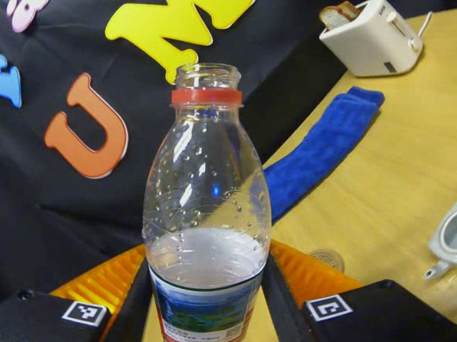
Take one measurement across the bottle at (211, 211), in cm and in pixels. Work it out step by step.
Actual size ≈ 5.5 cm
Endpoints: (143, 211), (270, 211)
Apparent size = 270 − 143 = 127 px
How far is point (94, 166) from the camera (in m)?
0.696
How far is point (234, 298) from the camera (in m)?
0.094
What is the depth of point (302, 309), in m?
0.068
